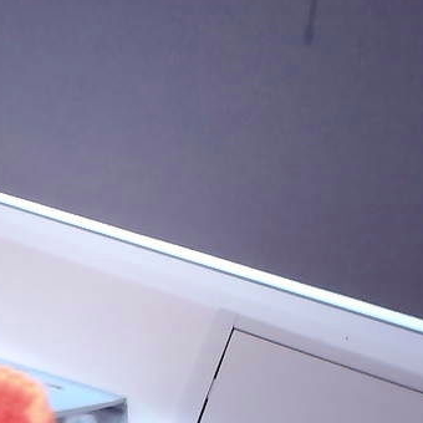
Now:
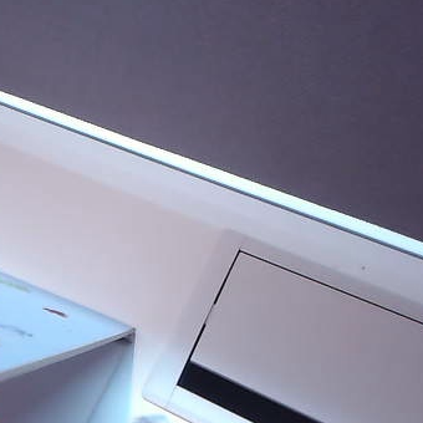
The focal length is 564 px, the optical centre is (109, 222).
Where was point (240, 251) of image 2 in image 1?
[234, 329]
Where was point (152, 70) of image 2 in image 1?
[143, 173]
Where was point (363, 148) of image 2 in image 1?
[332, 231]
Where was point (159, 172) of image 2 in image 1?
[156, 260]
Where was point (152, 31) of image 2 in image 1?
[141, 142]
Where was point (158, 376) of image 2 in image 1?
out of view
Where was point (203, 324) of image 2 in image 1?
[205, 399]
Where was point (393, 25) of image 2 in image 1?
[341, 130]
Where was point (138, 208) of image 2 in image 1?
[139, 294]
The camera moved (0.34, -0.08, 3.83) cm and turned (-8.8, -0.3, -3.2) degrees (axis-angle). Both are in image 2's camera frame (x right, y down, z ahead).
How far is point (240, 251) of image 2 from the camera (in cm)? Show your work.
In image 1: (234, 329)
Lens distortion: small
With the camera's turn undone = (234, 329) rotated by (8.8, 0.3, 3.2) degrees = (231, 248)
Parallax in x = 231 - 240 = -9 px, too small to triangulate
Depth by eye ≈ 33.1 cm
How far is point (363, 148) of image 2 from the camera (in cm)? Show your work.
In image 1: (332, 231)
Lens distortion: small
With the camera's turn undone = (332, 231) rotated by (8.8, 0.3, 3.2) degrees = (339, 157)
Parallax in x = 339 - 363 = -24 px
Pixels from centre = 339 - 109 = 230 px
Depth = (focal length × move right - pixels from centre × move ahead) / parallax = (564 × 0.34 - 230 × 3.83) / (-24) = (191.76 - 880.9) / (-24) = -689.14 / (-24) = 28.7 cm
